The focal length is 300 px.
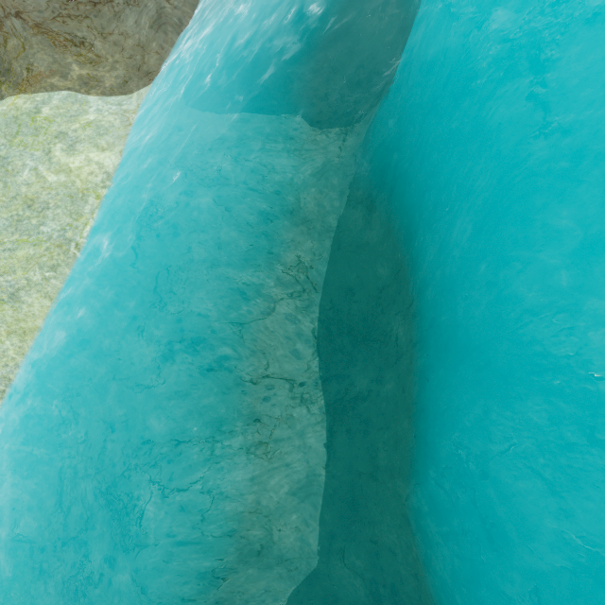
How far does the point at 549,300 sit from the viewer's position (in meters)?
3.55

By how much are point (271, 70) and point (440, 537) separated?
1738 centimetres

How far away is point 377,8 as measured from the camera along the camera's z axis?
14.0 m

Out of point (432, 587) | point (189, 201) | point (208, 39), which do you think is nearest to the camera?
point (432, 587)

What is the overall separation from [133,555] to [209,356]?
5190mm

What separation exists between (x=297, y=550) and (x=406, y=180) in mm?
10908

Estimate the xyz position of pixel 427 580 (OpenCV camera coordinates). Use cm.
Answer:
(237, 528, 573)

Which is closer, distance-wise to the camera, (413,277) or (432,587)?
(432,587)

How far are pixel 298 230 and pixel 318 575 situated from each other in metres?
11.0

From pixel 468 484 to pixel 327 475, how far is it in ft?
19.2

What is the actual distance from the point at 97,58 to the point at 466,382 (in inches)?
709

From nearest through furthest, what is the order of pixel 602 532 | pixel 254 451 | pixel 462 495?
pixel 602 532 → pixel 462 495 → pixel 254 451

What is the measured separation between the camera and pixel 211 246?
1034 cm

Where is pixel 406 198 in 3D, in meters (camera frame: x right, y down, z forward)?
(2.73, -2.73, 7.90)

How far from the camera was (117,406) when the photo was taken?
9148mm

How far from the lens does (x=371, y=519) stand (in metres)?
8.16

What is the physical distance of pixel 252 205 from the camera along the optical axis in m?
11.0

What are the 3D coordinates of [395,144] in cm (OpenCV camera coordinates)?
(259, -440, 841)

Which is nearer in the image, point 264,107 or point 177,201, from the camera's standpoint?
point 177,201

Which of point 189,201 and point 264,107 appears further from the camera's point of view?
point 264,107

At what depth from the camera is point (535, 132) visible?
403cm

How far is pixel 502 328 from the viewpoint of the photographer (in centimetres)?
405

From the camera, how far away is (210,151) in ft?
37.5
